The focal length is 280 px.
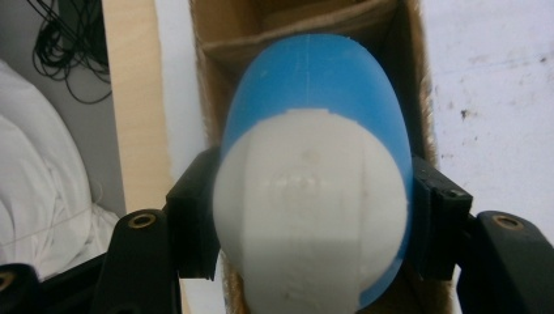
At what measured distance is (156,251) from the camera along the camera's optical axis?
61 mm

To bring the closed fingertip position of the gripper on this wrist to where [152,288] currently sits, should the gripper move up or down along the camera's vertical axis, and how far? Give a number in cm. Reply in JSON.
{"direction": "down", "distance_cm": 1.7}

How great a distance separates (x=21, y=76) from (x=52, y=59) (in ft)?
0.477

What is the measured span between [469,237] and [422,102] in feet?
0.203

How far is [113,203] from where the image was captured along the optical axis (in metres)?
1.132

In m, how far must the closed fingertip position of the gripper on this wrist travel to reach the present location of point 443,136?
0.209

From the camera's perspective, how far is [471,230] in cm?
7.2

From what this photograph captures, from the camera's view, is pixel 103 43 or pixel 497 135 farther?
pixel 103 43

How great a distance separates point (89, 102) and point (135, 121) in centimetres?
102.2

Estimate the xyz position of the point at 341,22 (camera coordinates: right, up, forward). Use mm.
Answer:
(28, 59, 125)

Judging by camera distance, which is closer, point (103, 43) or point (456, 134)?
point (456, 134)

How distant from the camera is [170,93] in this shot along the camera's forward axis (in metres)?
0.333

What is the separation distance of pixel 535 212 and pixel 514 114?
8.8cm

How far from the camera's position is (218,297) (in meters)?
0.321

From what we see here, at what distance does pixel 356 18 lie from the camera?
4.86 inches

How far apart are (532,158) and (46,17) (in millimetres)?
1602

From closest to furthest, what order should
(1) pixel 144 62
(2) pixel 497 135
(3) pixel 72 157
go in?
(2) pixel 497 135 < (1) pixel 144 62 < (3) pixel 72 157

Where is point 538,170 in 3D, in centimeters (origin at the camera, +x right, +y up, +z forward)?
(22.8, -1.2, 24.5)

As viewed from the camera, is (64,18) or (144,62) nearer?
(144,62)

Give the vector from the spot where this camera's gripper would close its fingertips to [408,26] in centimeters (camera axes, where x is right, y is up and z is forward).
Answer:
(4.5, 6.2, 0.4)

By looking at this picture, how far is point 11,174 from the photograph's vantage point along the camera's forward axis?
3.635 ft

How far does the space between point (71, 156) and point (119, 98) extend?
102.3 centimetres

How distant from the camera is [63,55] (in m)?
1.169

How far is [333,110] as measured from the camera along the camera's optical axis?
6.4 cm

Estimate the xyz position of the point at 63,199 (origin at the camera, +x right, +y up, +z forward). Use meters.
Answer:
(-0.835, -0.165, 1.097)

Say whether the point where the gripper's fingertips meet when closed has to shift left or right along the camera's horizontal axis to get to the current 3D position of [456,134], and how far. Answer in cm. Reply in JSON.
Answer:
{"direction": "right", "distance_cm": 15.5}

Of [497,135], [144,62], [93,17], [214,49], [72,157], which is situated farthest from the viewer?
[72,157]
